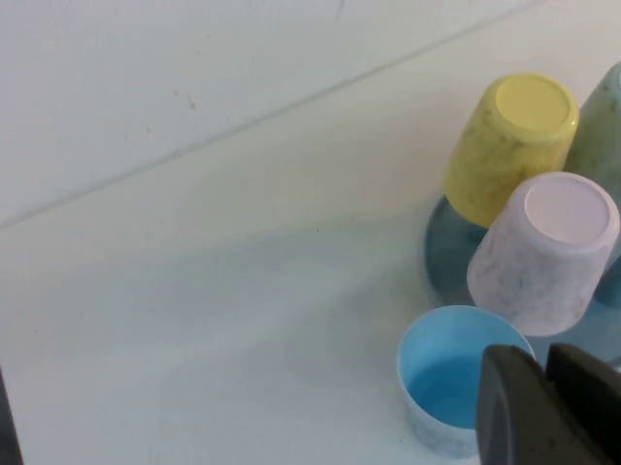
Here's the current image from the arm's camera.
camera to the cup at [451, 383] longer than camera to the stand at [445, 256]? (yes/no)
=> No.
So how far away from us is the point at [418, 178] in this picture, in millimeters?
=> 533 mm.
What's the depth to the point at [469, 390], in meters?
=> 0.415 m.
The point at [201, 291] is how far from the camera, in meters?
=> 0.492 m.
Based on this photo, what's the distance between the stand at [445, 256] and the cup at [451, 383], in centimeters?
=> 11.0 cm.
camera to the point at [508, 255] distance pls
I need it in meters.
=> 0.340 m.
